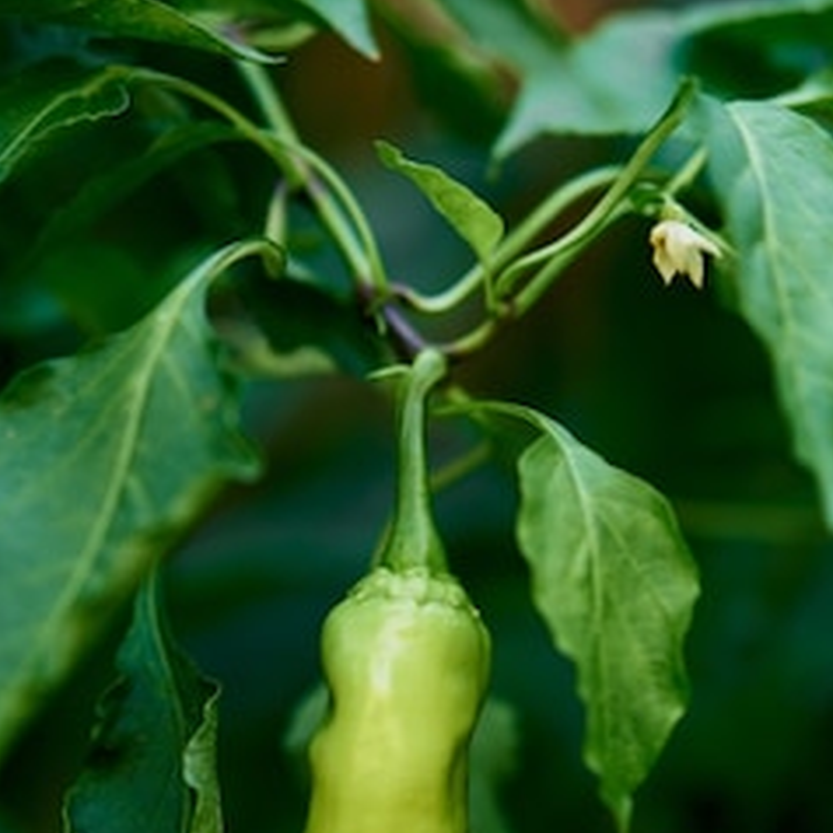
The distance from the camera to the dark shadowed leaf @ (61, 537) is 54.4 cm.
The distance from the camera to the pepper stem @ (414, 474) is 55.4 cm.
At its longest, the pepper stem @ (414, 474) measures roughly 3.2 cm.
